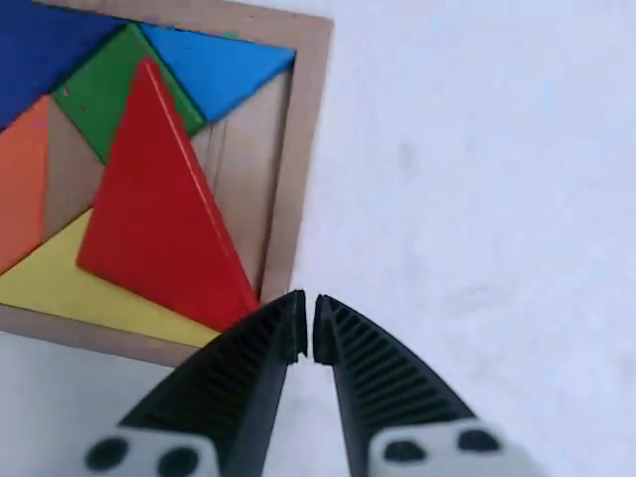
Input: Say the depth of the red triangle near (159, 219). Round it.
Output: 15 cm
Input: How far back from the lens is point (493, 24)? Round it.
Output: 13 cm
Input: Camera-to-point (0, 201) range? Round it.
Output: 16 cm
Input: how far apart point (256, 248) and the red triangle near (159, 219)
Round it.
Output: 3 cm
Input: Is point (410, 311) in excess of 7 cm from the lens?
Output: Yes
